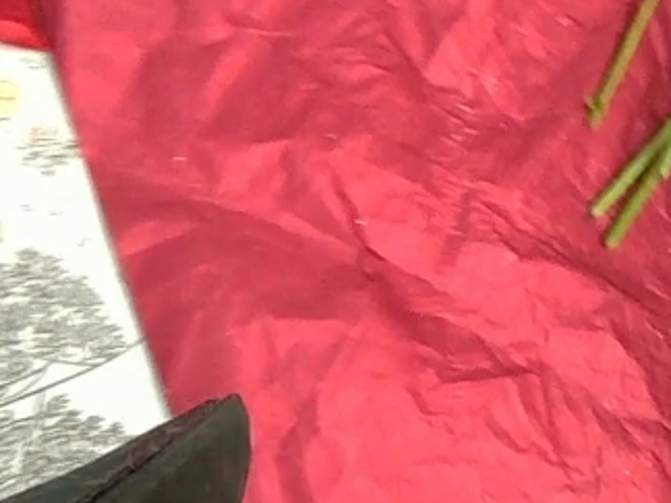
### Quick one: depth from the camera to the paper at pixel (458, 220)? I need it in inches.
Estimated at 14.3 inches.

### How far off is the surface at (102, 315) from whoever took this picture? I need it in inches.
I'd say 12.7 inches.

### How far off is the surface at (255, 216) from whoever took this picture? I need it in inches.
The surface at (255, 216) sits about 13.3 inches away.

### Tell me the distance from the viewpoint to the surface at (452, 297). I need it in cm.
Looks like 35.8 centimetres.

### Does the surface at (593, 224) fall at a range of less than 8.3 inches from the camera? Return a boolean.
False

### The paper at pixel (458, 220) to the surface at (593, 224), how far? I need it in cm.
Best guess: 6.6 centimetres.

